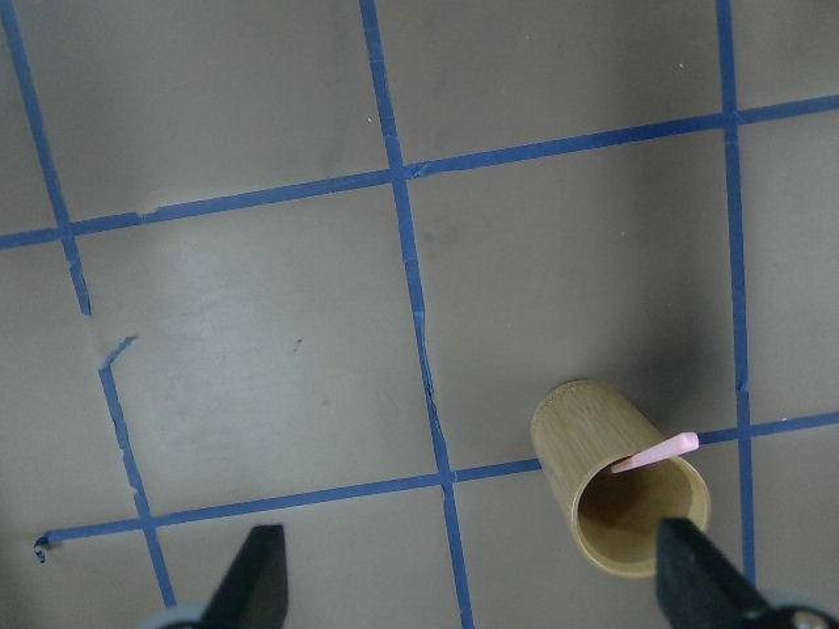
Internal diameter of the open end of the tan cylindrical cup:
0.074 m
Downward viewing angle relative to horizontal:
77°
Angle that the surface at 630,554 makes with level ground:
89°
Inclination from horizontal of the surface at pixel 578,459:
89°
